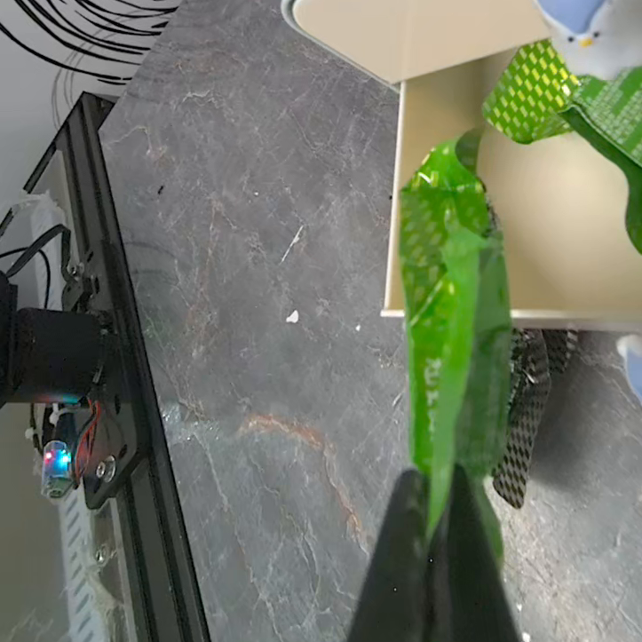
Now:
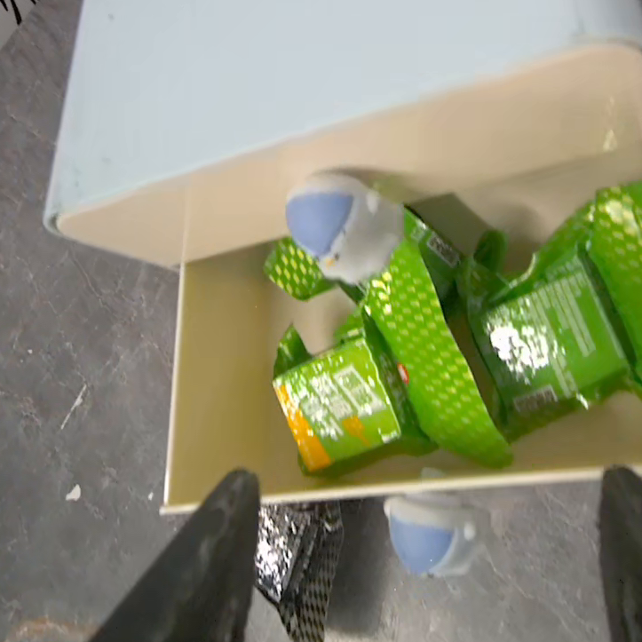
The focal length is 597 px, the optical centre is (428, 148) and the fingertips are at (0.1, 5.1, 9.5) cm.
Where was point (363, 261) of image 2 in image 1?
[625, 48]
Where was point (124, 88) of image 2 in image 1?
out of view
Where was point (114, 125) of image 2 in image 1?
out of view
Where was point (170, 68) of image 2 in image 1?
out of view
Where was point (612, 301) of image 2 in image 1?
out of view
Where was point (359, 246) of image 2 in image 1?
[623, 25]
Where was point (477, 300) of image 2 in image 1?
out of view
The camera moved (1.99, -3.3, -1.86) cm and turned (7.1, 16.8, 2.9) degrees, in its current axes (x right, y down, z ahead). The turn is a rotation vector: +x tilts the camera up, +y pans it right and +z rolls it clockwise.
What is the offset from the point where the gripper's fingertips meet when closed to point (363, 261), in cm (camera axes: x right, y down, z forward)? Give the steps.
Match in image 1: (625, 48)
Lens distortion: small, but non-square pixels can throw off triangulation
Depth by eye ≈ 15.9 cm
Right of the camera ≈ -1.7 cm
Down from the camera ≈ 2.8 cm
From the fingertips = (right, down, depth) - fingertips = (-1.7, 2.8, 15.9) - (0.1, 5.1, 9.5) = (-1.8, -2.3, 6.4) cm
Between the fingers? no
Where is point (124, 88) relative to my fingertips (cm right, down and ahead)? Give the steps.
Match in image 1: out of view, so can't triangulate
Depth by eye ≈ 17.3 cm
Right of the camera = (x - centre x) * depth / focal length = (124 - 428) * 17.3 / 597 = -8.8 cm
Down from the camera = (y - centre y) * depth / focal length = (88 - 148) * 17.3 / 597 = -1.7 cm
From the fingertips = (right, down, depth) - fingertips = (-8.8, -1.7, 17.3) - (0.1, 5.1, 9.5) = (-8.9, -6.8, 7.8) cm
Between the fingers? no
